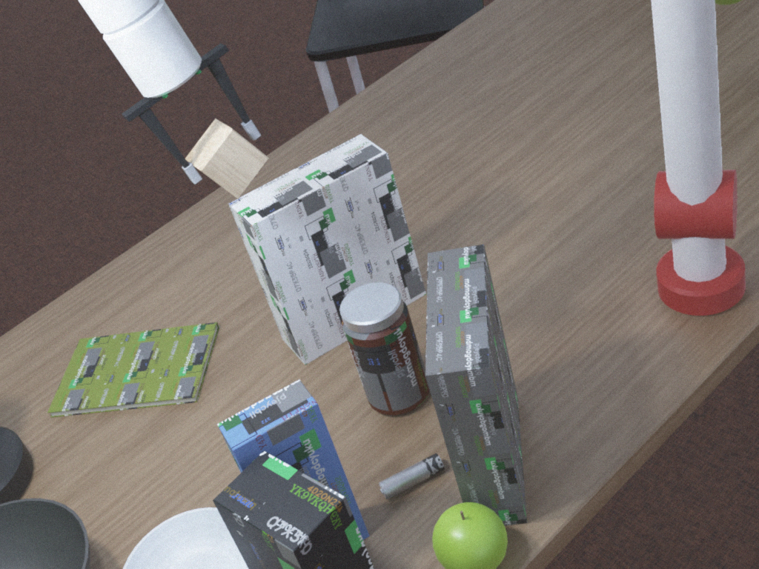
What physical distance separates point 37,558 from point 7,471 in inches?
4.83

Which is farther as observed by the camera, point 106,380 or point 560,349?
point 106,380

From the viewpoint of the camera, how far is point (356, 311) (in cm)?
106.1

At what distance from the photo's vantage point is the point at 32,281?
2.935m

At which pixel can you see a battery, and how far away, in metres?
(411, 476), 1.039 metres

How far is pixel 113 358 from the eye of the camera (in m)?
1.304

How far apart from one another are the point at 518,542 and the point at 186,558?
12.88 inches

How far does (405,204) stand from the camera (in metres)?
1.426

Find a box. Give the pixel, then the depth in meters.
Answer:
[474,382], 0.869 meters

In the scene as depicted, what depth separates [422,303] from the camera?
4.137 feet

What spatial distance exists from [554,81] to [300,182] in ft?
1.945

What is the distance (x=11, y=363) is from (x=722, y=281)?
2.874ft

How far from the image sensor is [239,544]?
2.928ft

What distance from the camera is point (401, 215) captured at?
3.922 feet

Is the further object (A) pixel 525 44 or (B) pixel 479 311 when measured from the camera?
(A) pixel 525 44

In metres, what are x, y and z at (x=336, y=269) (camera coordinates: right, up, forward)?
(-0.048, 0.017, 1.184)

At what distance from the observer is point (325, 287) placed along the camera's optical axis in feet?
3.893

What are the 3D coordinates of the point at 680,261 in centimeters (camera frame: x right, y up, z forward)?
(31.9, 2.4, 112.5)
